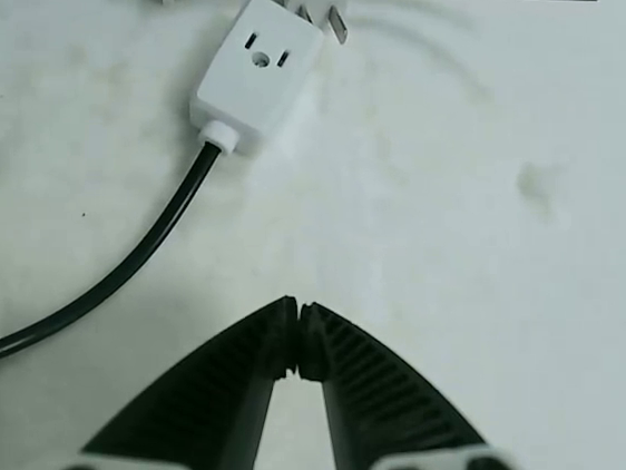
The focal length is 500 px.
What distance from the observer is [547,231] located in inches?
8.02

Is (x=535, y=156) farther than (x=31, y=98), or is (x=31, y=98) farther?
(x=535, y=156)

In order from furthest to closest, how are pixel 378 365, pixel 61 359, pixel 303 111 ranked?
pixel 303 111, pixel 61 359, pixel 378 365

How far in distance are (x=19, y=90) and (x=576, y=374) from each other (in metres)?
0.21

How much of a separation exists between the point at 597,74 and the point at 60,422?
0.26 m

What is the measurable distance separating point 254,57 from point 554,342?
0.488ft

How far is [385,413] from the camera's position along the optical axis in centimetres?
9.2

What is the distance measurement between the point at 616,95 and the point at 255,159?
0.18m

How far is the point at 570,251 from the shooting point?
0.20 metres

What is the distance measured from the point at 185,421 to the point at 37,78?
0.420ft

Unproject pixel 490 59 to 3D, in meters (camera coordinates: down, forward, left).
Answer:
(-0.076, 0.221, -0.077)

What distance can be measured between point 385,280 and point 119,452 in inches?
4.49

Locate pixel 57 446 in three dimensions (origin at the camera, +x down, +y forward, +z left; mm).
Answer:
(57, 136, 69)

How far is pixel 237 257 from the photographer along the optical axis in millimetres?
164

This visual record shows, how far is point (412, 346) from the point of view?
17.3 cm

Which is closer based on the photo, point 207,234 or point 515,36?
point 207,234

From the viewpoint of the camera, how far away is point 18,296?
0.469 feet

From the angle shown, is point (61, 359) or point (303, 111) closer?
point (61, 359)

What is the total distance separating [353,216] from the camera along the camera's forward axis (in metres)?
0.18

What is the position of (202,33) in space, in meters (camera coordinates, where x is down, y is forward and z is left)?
(-0.072, 0.183, 0.040)

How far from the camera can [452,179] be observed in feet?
0.65

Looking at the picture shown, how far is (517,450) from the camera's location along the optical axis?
173mm

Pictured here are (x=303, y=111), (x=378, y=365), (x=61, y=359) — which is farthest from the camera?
(x=303, y=111)
